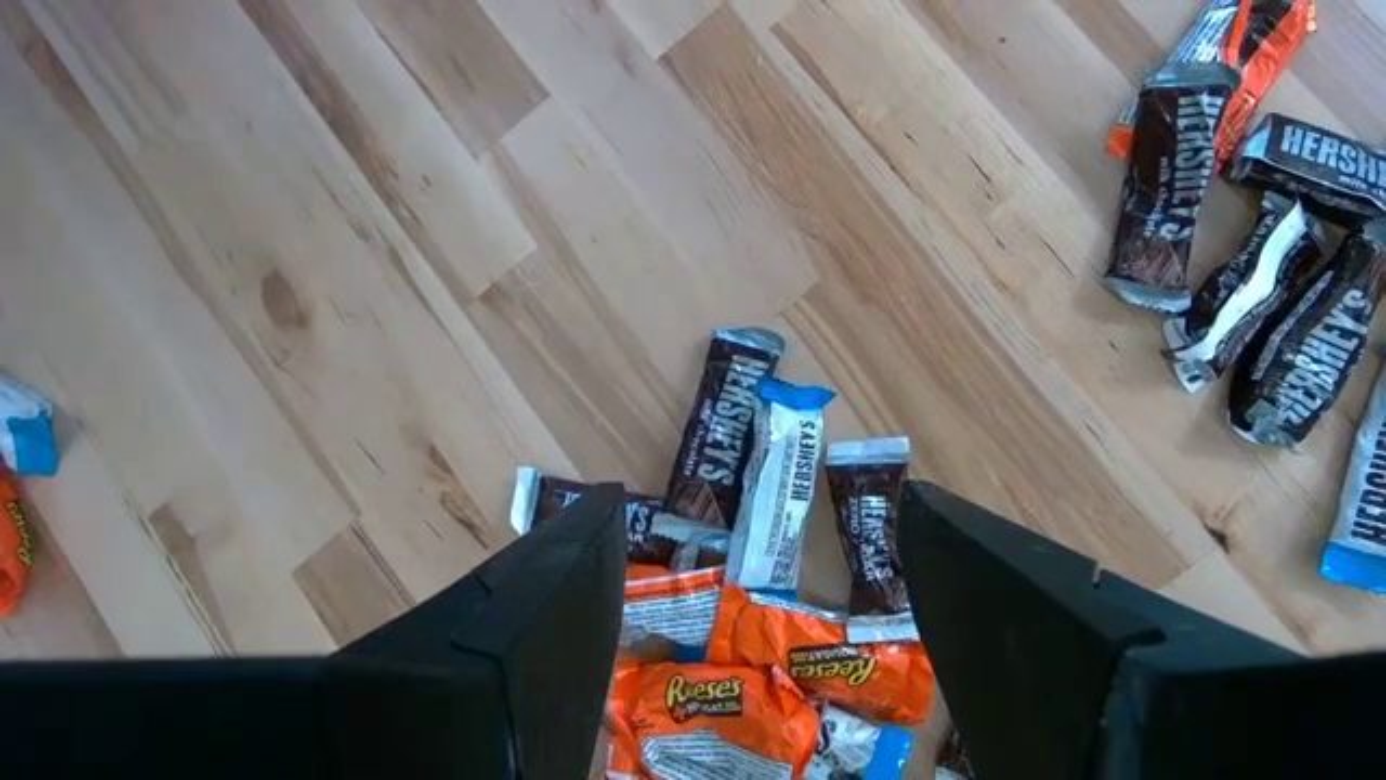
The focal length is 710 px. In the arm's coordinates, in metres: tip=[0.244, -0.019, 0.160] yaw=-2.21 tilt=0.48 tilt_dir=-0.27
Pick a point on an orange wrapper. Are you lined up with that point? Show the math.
Orange wrapper: pixel (873, 674)
Going straight down, the gripper lands at: (812, 478)
Error right in the image ≈ 0.022 m
Error up in the image ≈ -0.072 m
Image right, in the arm's axes = (cos(yaw), sin(yaw)) = (cos(-2.21), sin(-2.21)) = (-0.597, -0.803)
Image up, in the arm's axes = (-sin(yaw), cos(yaw)) = (0.803, -0.597)
Move = error right × image right + error up × image up = 0.022 × (-0.597, -0.803) + (-0.072) × (0.803, -0.597) = (-0.071, 0.025) m
New position = tip + move = (0.244, -0.019) + (-0.071, 0.025) = (0.173, 0.006) m
Length of the move = √((-0.071)² + 0.025²) = 0.075 m
Lined up (within 0.02 m)? 0.075 ≥ 0.02, so no
